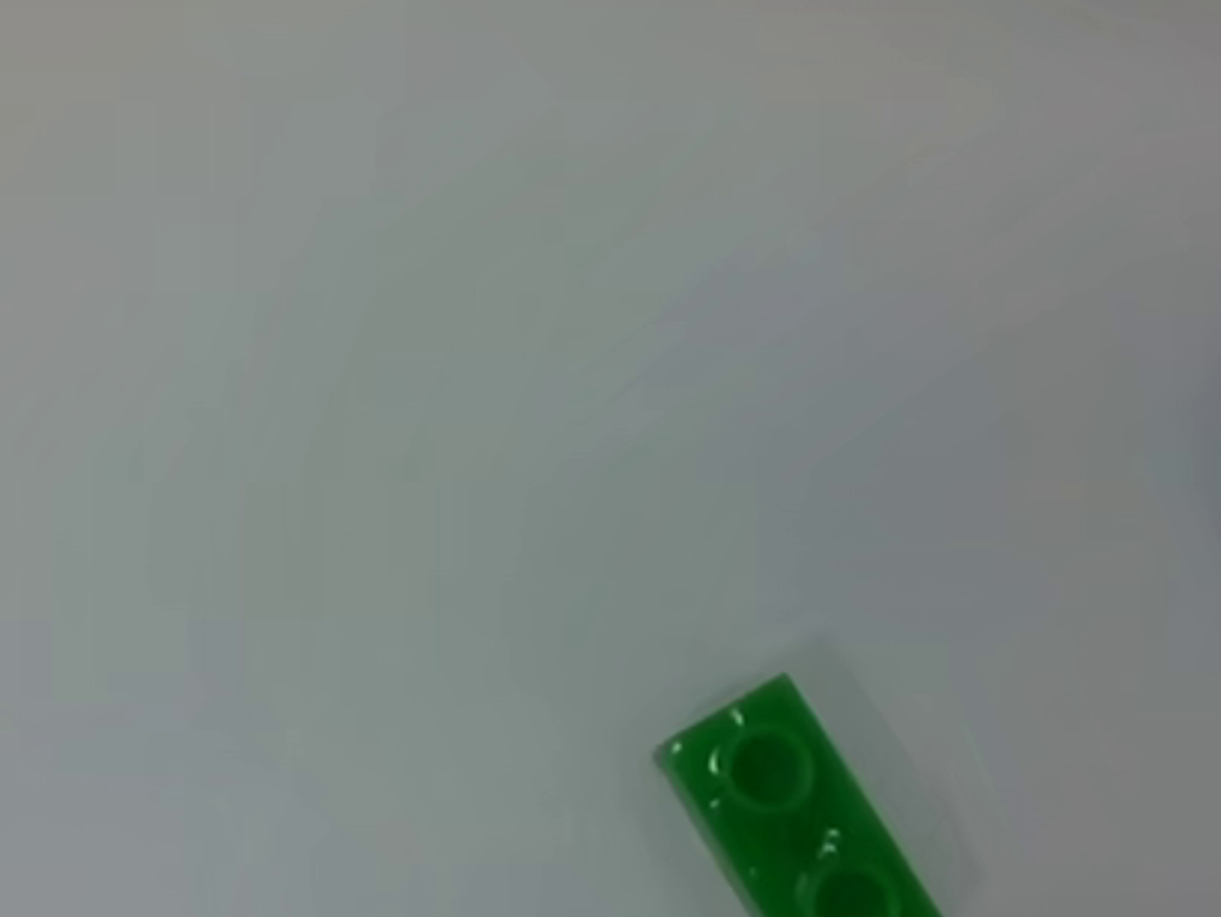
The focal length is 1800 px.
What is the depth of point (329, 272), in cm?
20.9
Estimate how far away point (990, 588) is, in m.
0.20
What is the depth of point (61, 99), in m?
0.22
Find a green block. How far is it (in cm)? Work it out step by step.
Location: (781, 811)
Opposite edges: (736, 883), (867, 801)
Size in pixels = √((867 − 736)² + (883 − 801)²) = 155 px
Actual size ≈ 1.6 cm
Distance = focal length × actual size ÷ size in pixels = 1800 × 1.6 ÷ 155 = 18.6 cm
